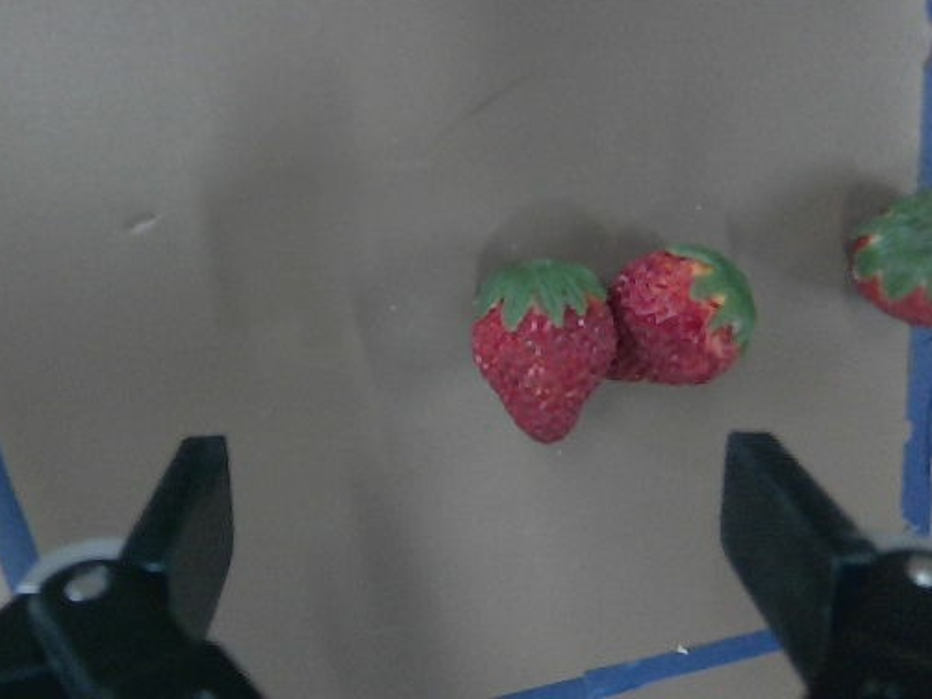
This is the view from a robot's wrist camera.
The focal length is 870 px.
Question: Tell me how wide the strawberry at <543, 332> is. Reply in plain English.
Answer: Just about 0.030 m.

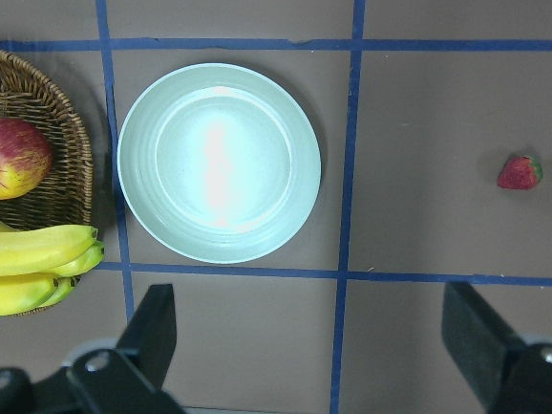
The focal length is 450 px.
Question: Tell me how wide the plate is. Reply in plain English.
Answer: Just about 0.197 m.

